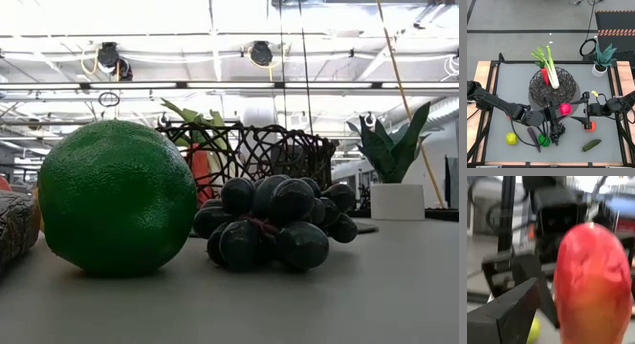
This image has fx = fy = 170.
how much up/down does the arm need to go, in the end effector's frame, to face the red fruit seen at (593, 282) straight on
up 0.8 cm
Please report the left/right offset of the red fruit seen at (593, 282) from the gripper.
right 0.4 cm
